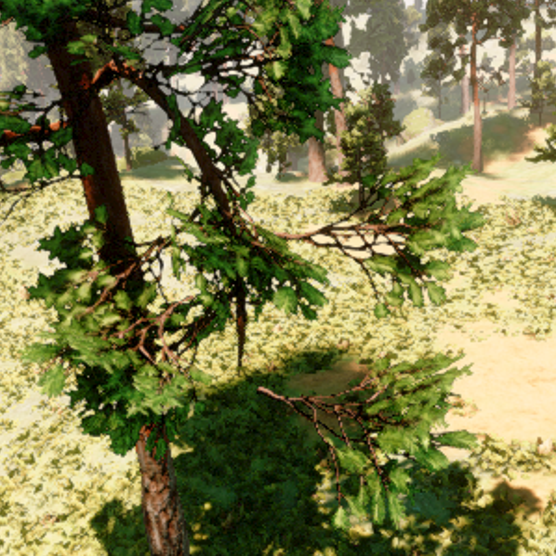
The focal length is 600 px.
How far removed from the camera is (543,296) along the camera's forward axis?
2065cm

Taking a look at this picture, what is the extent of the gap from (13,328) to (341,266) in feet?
51.3

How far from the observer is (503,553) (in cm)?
1194

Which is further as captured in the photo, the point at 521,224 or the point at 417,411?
the point at 521,224

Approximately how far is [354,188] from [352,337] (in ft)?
63.1

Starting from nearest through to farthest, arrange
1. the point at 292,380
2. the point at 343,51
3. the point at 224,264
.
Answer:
the point at 224,264, the point at 343,51, the point at 292,380

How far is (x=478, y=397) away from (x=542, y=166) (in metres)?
39.9

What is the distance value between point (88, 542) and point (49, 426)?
491 centimetres

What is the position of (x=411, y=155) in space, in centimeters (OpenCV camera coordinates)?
(1324, -1274, 6049)

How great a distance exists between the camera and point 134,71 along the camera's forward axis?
481cm

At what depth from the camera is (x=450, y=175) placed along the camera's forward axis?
152 inches

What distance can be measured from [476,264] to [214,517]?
1514cm

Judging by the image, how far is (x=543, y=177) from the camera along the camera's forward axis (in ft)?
156

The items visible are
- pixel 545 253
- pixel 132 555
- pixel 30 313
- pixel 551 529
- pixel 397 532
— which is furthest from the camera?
pixel 30 313

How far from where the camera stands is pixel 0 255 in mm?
31134

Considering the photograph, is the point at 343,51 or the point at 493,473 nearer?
the point at 343,51

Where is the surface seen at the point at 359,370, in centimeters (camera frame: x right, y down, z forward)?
(232, 261, 1862)

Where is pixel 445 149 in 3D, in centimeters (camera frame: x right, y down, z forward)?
(1614, -1294, 5905)

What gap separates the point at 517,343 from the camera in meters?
18.8

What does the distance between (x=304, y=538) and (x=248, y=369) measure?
6622mm

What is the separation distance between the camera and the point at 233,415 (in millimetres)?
17028

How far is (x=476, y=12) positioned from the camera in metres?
48.4

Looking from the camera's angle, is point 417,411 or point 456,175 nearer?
point 417,411
